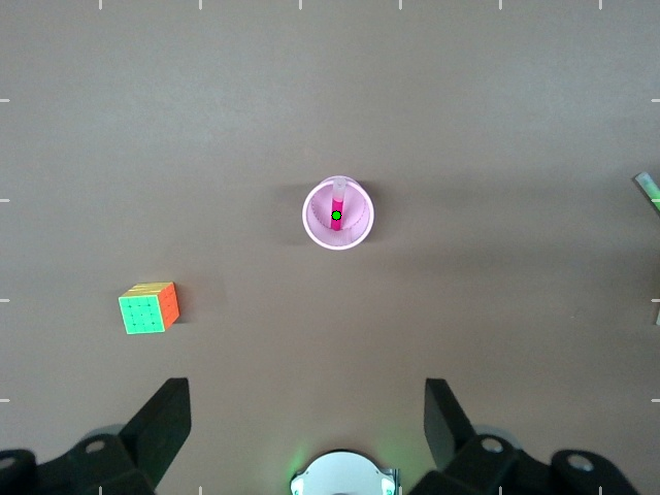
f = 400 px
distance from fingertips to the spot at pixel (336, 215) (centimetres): 40.6
